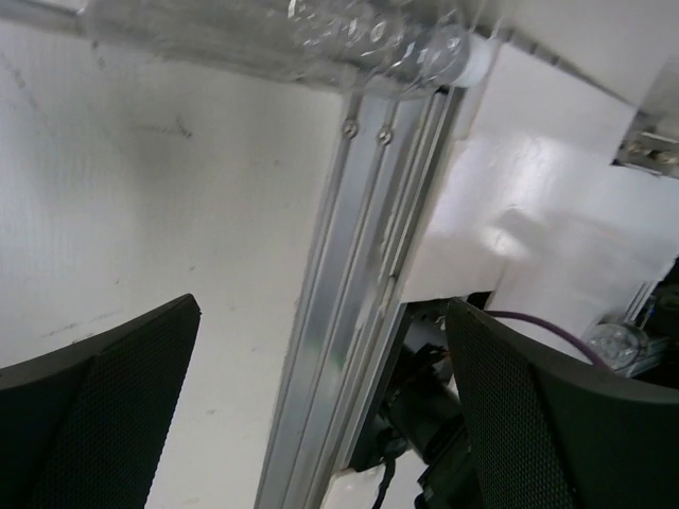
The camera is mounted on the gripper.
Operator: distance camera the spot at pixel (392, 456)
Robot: roughly 44.0 centimeters
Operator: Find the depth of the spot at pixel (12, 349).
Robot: roughly 19.9 centimeters
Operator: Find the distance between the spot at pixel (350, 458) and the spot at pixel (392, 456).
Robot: roughly 5.3 centimeters
